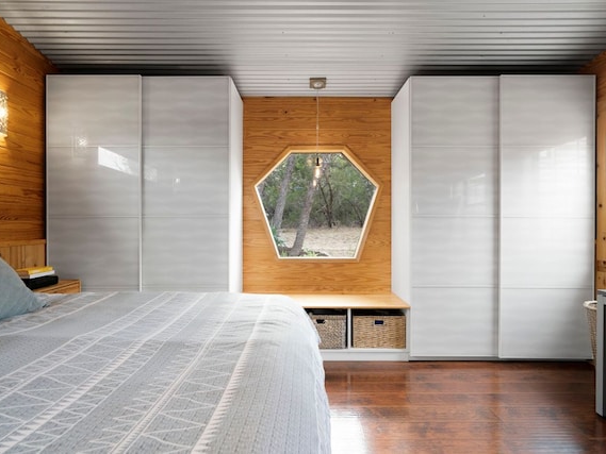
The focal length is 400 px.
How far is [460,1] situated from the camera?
2.57m

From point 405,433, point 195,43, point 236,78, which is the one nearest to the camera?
point 405,433

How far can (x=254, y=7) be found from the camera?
2.66 metres

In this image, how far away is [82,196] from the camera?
11.0 ft

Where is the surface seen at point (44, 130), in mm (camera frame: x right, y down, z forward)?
(-2154, -808, 3382)

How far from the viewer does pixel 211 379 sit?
3.47 feet

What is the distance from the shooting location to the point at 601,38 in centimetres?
297

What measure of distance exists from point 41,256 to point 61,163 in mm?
784

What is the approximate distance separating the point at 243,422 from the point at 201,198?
2.74 m

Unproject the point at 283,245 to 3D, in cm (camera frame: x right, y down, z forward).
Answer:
(-20, 19, 417)

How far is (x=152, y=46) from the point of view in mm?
3165

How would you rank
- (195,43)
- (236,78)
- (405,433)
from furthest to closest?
1. (236,78)
2. (195,43)
3. (405,433)

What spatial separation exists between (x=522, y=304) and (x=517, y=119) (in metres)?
1.55

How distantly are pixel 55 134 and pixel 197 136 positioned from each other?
1.16m

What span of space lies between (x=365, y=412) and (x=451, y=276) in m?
1.40

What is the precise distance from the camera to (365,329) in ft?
11.2

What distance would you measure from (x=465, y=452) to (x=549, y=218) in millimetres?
2110

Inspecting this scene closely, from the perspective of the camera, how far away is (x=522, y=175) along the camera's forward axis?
10.6 ft

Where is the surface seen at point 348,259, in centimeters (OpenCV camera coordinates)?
(48, 34, 409)

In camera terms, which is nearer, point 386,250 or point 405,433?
point 405,433

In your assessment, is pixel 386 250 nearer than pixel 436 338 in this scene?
No

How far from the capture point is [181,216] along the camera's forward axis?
3.38 meters

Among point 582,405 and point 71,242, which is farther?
point 71,242
